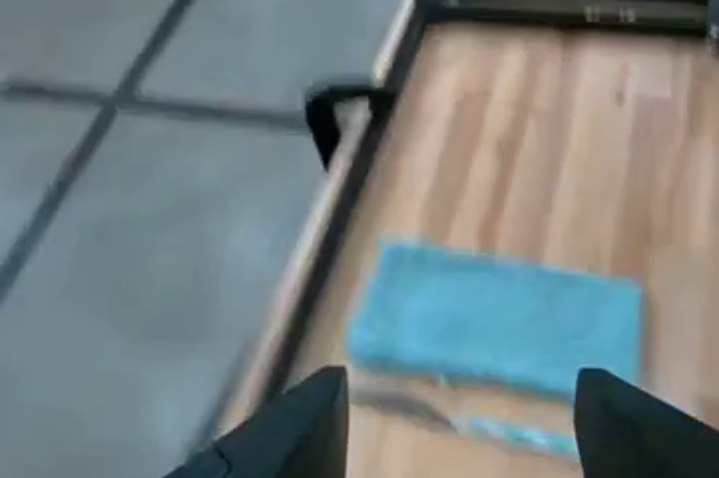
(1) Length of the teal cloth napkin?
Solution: 24.2 centimeters
